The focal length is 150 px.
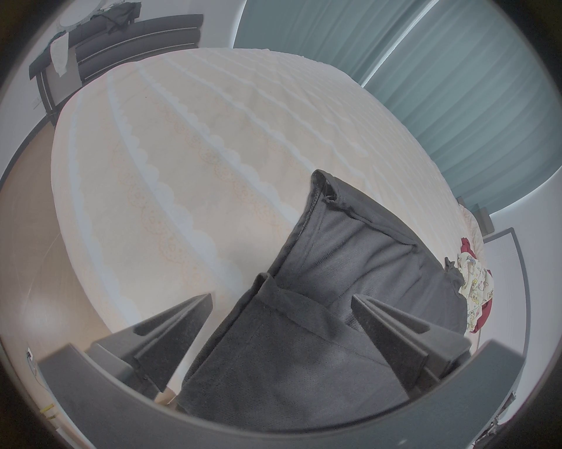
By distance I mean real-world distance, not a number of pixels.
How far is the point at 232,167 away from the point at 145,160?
9.0cm

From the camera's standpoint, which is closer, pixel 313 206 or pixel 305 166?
pixel 313 206

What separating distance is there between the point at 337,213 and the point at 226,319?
147 millimetres

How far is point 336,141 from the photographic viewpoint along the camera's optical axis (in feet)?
0.787

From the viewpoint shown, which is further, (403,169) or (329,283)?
(403,169)

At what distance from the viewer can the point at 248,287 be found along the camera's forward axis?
0.110 meters

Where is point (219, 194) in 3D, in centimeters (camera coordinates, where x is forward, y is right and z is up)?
(13.0, -5.3, 2.7)

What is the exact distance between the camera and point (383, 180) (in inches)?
10.04

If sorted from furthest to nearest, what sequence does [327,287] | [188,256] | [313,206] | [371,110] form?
1. [371,110]
2. [313,206]
3. [327,287]
4. [188,256]

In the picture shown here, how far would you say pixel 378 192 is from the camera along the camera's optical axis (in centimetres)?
23.1

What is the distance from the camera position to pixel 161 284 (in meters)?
0.088

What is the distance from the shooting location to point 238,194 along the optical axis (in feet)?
0.447

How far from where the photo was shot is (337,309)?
0.403ft

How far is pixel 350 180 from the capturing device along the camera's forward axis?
20.9 cm

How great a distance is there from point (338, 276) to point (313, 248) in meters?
0.037

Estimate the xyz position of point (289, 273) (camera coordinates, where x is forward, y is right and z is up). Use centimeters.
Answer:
(12.1, 0.8, -4.0)

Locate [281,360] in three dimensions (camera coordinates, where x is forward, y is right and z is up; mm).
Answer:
(92, 1, -103)

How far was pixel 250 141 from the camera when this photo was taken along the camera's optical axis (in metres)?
0.167

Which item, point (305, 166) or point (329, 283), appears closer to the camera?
point (329, 283)

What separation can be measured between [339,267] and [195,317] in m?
0.125

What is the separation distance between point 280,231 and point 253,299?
62mm

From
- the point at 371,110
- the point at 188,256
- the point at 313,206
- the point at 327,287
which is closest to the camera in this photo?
the point at 188,256

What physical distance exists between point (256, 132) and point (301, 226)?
0.444ft
